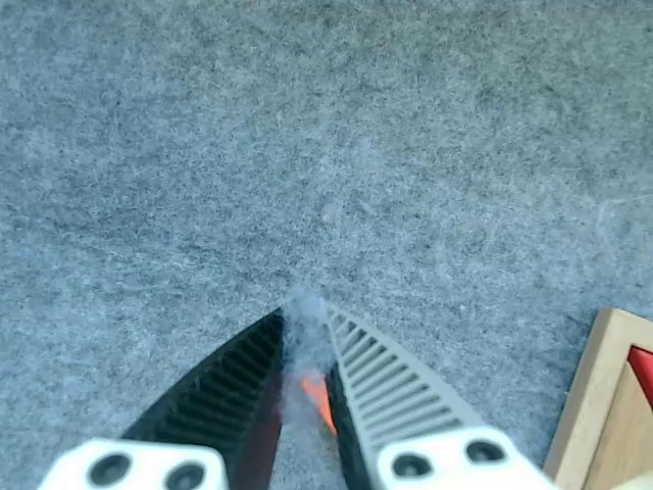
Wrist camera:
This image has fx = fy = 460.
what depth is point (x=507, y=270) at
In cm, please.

16.5

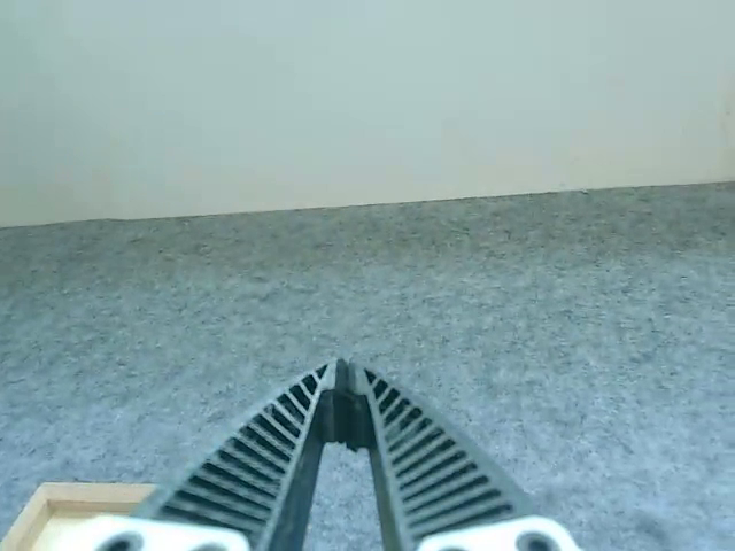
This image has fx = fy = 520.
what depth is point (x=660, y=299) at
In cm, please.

30.8

